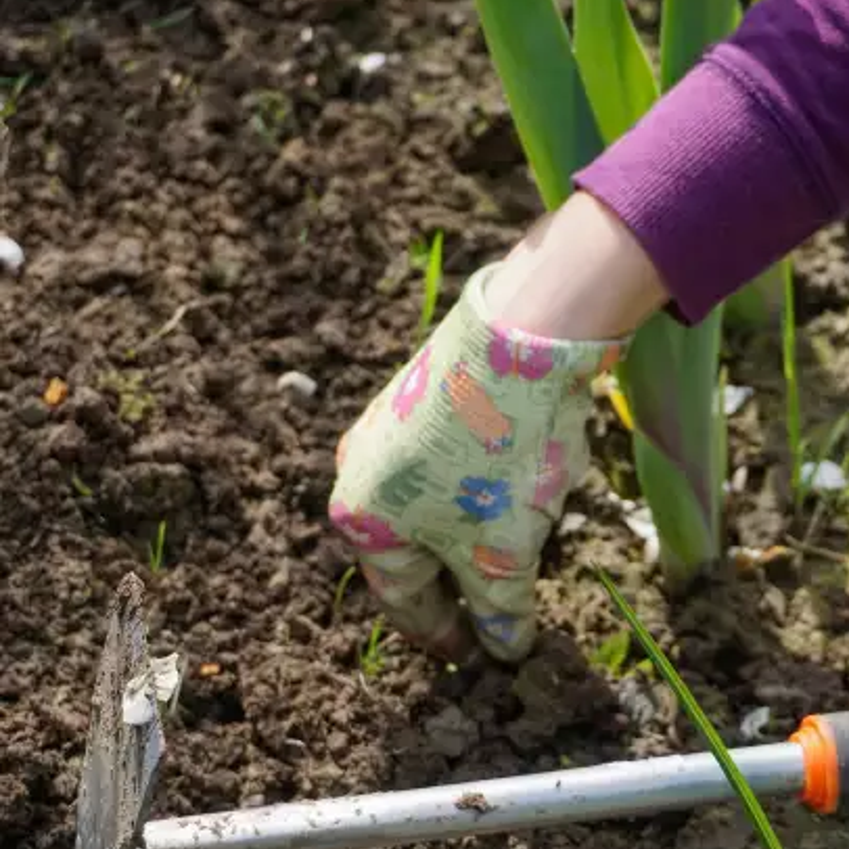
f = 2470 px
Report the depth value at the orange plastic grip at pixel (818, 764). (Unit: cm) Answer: Approximately 91.0 centimeters
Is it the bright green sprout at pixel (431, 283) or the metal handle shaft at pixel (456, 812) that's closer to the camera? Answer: The metal handle shaft
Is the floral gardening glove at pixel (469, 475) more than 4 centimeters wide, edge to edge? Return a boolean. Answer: True
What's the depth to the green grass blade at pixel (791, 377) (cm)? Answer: Approximately 102.0 centimeters
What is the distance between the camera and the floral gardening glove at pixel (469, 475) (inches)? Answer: Approximately 37.3 inches
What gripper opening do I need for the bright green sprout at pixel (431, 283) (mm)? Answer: Approximately 8 millimeters
